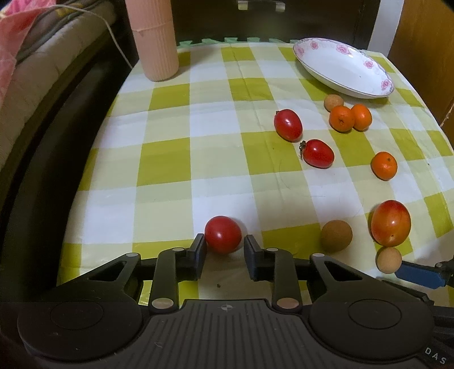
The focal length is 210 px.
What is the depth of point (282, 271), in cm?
8.3
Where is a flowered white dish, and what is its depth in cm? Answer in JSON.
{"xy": [345, 71], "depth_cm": 29.3}
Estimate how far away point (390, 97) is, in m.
0.274
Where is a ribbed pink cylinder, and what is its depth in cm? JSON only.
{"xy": [153, 37], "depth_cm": 21.7}
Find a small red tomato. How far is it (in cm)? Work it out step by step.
Location: (223, 234)
Edges: (220, 215), (227, 254)
Size in the image = sqrt((227 - 220)**2 + (254 - 215)**2) = 40 px
Actual size ~ 2.9 cm
Depth = focal length * actual size / size in the image = 210 * 2.9 / 40 = 15.2 cm
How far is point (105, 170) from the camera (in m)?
0.208
